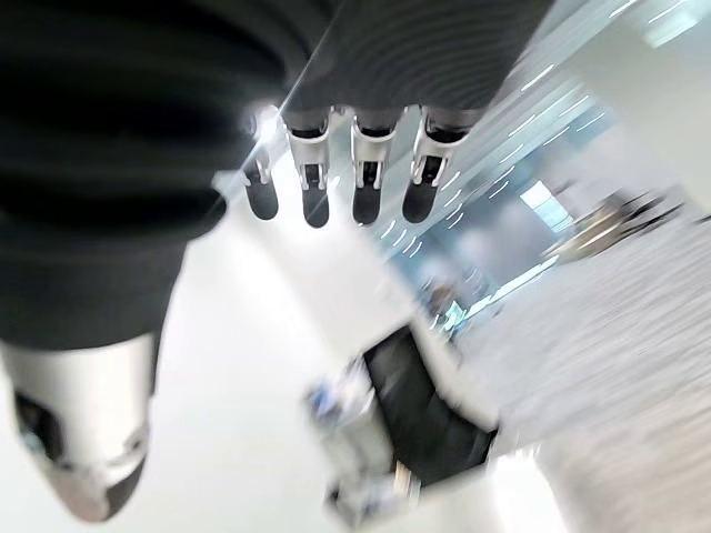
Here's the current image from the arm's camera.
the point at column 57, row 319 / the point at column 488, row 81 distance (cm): 10.7
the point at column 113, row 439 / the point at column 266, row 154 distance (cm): 11.0
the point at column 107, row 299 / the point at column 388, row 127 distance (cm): 11.0
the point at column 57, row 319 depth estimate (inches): 3.1
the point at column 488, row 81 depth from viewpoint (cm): 7.2
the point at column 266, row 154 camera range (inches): 5.2
